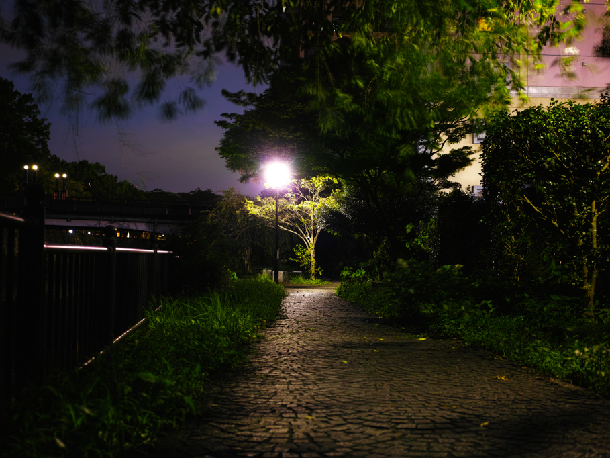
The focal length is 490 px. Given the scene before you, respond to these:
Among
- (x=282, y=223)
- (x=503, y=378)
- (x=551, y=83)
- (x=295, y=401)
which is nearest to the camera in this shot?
(x=295, y=401)

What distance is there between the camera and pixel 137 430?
338 cm

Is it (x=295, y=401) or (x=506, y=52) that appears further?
(x=506, y=52)

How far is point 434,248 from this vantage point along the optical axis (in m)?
13.0

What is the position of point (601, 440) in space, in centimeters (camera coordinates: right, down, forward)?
(213, 152, 348)

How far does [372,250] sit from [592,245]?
1080cm

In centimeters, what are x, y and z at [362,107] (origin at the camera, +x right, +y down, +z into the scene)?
(120, -256, 1023)

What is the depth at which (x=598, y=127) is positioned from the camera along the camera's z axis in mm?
7900

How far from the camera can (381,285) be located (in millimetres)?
10376

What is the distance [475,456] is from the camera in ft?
10.5

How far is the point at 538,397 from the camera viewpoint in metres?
4.57

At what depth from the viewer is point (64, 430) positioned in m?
3.18

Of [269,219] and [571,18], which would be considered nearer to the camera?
[571,18]

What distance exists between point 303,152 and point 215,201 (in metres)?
20.0

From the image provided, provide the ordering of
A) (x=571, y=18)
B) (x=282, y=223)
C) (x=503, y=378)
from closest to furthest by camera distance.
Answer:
1. (x=503, y=378)
2. (x=571, y=18)
3. (x=282, y=223)

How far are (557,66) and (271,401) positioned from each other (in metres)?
6.95

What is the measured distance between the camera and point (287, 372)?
560 cm

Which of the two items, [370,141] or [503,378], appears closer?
[503,378]

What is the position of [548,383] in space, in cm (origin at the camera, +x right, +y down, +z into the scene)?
(255, 162, 507)

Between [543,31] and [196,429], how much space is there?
7.77m

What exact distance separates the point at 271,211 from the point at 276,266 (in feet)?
20.0

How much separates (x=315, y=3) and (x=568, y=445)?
233 inches

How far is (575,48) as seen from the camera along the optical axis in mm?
8929
